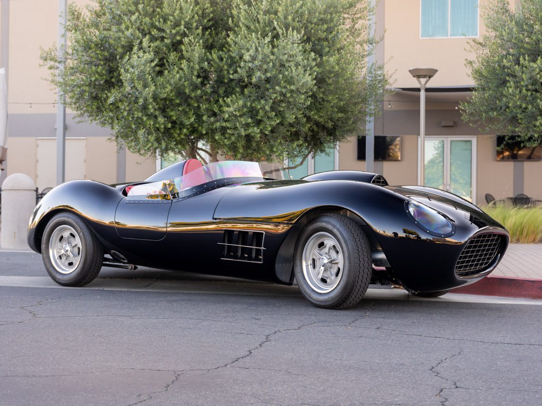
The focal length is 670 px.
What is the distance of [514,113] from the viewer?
13.8 metres

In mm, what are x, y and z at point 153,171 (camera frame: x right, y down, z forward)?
(-3422, -918, 19578)

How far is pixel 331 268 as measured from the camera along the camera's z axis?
488 cm

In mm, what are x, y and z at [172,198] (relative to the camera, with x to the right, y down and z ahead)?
(-835, -34, 5699)

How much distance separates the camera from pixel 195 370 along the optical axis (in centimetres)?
332

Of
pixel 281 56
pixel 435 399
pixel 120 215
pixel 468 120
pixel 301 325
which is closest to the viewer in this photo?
pixel 435 399

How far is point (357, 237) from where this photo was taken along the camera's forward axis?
4.68 m

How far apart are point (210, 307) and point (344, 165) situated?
46.4 ft

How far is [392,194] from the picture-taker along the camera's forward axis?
4.75m

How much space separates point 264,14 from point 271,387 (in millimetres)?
10707

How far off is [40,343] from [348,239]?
210 cm

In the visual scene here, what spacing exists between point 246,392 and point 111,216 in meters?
3.25

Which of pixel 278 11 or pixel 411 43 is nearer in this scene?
pixel 278 11

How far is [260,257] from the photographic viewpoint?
5086 mm

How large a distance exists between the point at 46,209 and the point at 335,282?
9.58 feet

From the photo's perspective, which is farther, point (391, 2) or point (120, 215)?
point (391, 2)

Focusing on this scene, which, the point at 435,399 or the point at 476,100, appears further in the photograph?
the point at 476,100

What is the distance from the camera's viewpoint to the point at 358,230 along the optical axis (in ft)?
15.5

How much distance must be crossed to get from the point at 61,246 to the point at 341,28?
8.78 meters

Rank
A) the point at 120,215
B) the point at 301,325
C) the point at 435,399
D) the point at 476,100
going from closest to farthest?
the point at 435,399 < the point at 301,325 < the point at 120,215 < the point at 476,100

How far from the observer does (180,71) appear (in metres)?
12.3

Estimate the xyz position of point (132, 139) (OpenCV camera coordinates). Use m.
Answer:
(-2.83, -1.30, 13.67)

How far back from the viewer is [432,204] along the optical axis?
4.89 meters
